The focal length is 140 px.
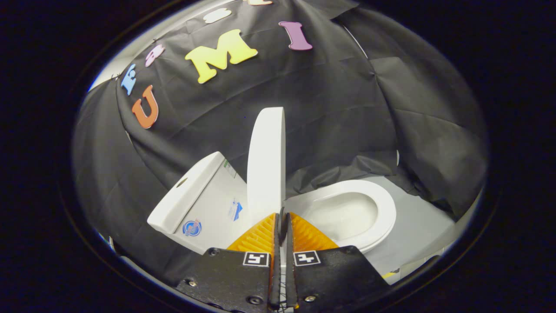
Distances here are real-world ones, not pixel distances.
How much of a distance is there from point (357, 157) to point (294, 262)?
1.195m

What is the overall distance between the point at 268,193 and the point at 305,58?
2.902 feet

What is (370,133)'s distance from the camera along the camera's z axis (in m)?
0.890

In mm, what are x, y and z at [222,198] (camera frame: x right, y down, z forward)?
(-176, 135, 369)

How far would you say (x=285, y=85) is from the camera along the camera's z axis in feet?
2.380

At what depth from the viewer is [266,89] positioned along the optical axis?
2.383 feet

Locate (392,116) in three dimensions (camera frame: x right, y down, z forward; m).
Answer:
(0.778, -0.339, 0.706)

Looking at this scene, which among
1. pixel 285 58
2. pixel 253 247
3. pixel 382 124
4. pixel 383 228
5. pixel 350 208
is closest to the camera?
pixel 253 247

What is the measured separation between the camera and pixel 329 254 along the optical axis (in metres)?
0.061

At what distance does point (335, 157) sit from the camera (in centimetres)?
107.2

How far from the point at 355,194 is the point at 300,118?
635mm

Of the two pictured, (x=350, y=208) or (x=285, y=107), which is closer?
(x=350, y=208)

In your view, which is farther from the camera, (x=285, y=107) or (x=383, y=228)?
(x=285, y=107)

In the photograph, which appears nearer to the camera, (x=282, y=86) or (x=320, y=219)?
(x=320, y=219)

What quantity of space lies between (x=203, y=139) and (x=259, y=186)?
883 mm

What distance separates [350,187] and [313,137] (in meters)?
0.573

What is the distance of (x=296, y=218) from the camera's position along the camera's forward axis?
126 mm

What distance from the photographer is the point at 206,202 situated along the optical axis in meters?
0.300

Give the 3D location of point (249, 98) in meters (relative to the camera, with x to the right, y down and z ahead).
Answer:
(-0.190, -0.412, 0.742)

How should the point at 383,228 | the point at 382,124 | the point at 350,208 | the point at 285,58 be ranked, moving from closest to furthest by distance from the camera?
the point at 383,228, the point at 350,208, the point at 285,58, the point at 382,124

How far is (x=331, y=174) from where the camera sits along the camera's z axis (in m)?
1.151

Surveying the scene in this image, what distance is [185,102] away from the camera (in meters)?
0.666

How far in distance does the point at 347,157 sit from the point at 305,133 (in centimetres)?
44.8
